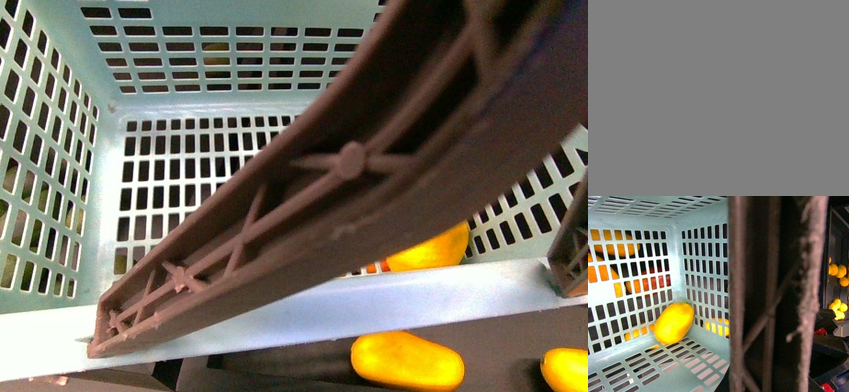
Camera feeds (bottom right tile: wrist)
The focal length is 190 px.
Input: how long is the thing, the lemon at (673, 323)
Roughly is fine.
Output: 3 in.
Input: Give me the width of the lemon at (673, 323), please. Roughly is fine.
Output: 2 in.
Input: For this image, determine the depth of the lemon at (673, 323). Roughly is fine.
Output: 13 in.
